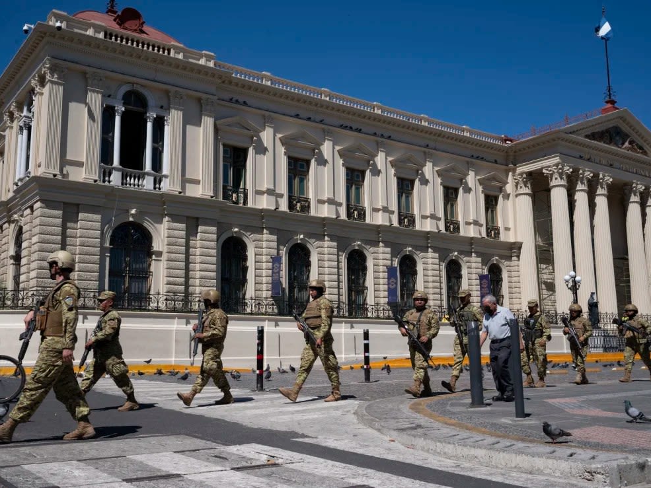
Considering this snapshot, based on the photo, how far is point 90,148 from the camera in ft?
84.2

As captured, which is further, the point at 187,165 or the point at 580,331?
the point at 187,165

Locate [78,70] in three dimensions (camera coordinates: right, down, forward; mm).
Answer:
(-9373, -6566, 25695)

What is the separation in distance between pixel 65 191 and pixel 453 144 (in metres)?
22.1

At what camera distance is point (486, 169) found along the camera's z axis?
40428mm

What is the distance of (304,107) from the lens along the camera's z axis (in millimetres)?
32675

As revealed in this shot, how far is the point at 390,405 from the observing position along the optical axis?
10261 millimetres

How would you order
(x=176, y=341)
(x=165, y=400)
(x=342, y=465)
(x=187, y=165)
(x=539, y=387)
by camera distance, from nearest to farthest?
(x=342, y=465) → (x=165, y=400) → (x=539, y=387) → (x=176, y=341) → (x=187, y=165)

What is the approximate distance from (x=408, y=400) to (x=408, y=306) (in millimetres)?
24318

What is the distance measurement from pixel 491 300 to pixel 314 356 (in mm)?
3123

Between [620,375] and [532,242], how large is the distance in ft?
71.3

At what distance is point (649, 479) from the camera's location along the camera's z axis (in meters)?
5.43

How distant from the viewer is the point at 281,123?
3191cm

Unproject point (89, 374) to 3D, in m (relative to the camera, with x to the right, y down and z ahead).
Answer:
(-3.65, 2.01, 10.48)

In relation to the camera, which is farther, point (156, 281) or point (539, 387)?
point (156, 281)

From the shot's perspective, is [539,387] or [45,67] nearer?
[539,387]

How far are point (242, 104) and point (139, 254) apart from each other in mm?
8477

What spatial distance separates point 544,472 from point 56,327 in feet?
16.6

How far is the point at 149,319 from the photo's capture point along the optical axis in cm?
2355

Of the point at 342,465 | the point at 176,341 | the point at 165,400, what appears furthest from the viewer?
the point at 176,341

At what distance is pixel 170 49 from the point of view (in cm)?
2808

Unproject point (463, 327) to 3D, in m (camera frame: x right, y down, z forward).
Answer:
(2.68, 1.63, 13.31)

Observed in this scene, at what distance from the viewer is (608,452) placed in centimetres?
596
